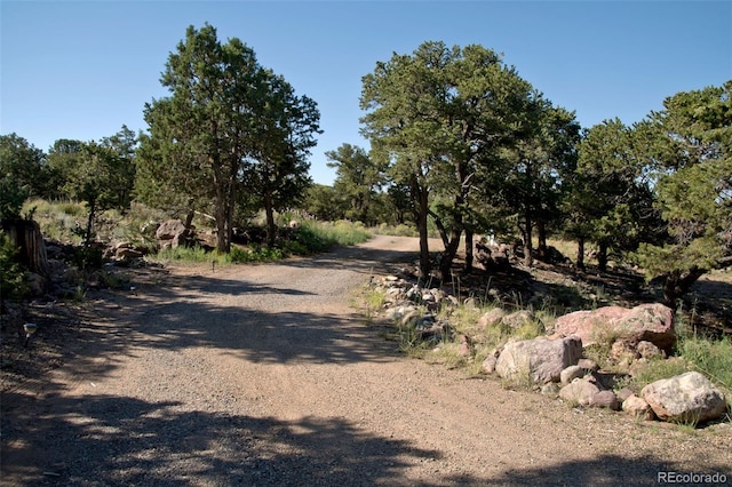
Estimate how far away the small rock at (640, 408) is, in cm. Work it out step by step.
Edge pixels: (622, 401), (655, 418)
Real span ≈ 39.1 cm
Apparent span = √((655 − 622)² + (418 − 401)²) = 37 px
Focal length ≈ 450 px
Distance = focal length × real span / apparent span = 450 × 39.1 / 37 = 475.5 cm
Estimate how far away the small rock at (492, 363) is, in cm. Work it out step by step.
Edge pixels: (495, 349), (487, 373)
Real span ≈ 36.5 cm
Apparent span = √((495 − 487)² + (373 − 349)²) = 25 px
Distance = focal length × real span / apparent span = 450 × 36.5 / 25 = 657.0 cm
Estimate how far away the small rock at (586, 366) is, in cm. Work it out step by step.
Edge pixels: (578, 362), (599, 367)
Real span ≈ 28.7 cm
Apparent span = √((599 − 578)² + (367 − 362)²) = 22 px
Distance = focal length × real span / apparent span = 450 × 28.7 / 22 = 587.0 cm
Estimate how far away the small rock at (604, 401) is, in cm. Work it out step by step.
Edge pixels: (590, 400), (620, 405)
Real span ≈ 33.9 cm
Apparent span = √((620 − 590)² + (405 − 400)²) = 30 px
Distance = focal length × real span / apparent span = 450 × 33.9 / 30 = 508.5 cm
